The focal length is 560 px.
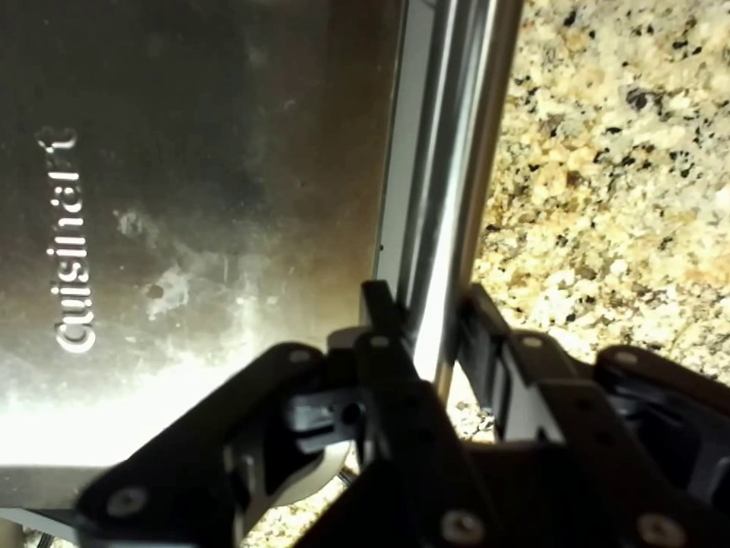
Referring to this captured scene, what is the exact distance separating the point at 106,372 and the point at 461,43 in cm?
16.9

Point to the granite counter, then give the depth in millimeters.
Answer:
[642, 176], 358 millimeters

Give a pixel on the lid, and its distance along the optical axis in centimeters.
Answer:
(178,191), 18.2 centimeters

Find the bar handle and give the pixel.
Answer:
[460,152]

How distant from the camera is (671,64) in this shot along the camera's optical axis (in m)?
0.334

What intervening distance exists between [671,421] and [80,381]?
0.193 meters

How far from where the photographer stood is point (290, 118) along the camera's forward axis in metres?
0.182

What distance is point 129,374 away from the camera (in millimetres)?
207

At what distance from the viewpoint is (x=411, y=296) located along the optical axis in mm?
153

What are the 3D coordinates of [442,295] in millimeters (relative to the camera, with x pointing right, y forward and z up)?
(20, 150, -6)

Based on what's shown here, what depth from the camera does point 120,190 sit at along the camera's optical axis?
7.04 inches

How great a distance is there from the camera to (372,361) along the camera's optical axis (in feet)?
0.392

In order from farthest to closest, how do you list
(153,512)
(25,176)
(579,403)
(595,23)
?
1. (595,23)
2. (25,176)
3. (579,403)
4. (153,512)

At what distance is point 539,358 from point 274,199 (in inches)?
4.17

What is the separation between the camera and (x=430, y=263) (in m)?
0.147

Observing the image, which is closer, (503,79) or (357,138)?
(503,79)

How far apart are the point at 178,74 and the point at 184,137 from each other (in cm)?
1.9

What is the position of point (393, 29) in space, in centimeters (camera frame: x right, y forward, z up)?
(0.9, 19.2, 8.4)

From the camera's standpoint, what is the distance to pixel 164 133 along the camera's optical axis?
174 millimetres

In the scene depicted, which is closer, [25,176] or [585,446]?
[585,446]
